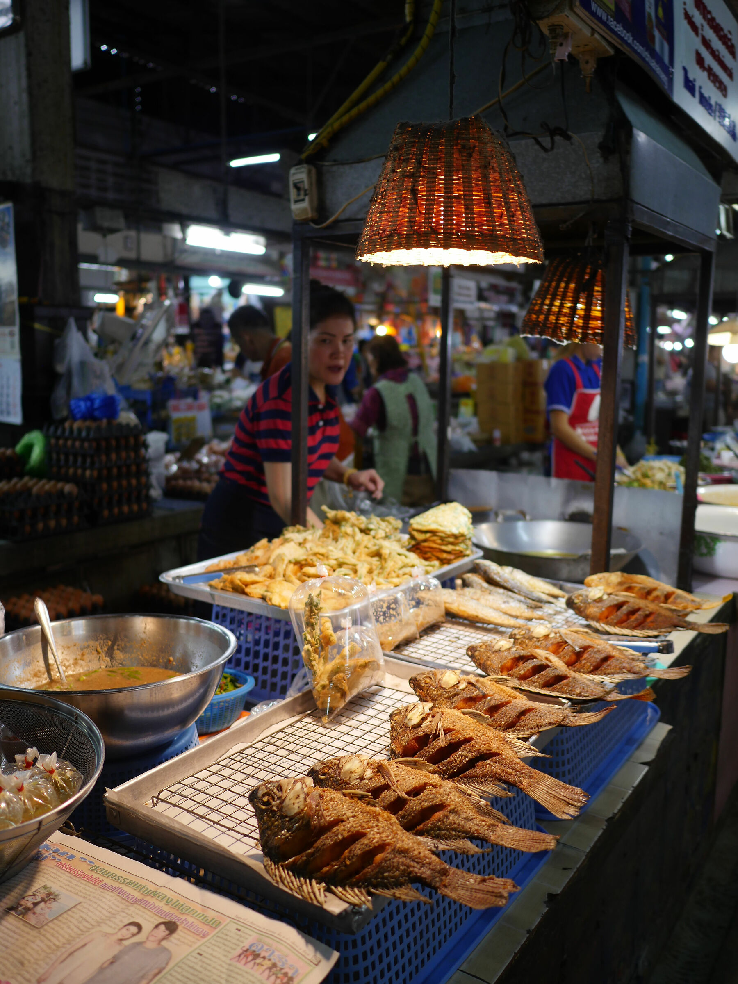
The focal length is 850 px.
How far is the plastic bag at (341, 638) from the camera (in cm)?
128.4
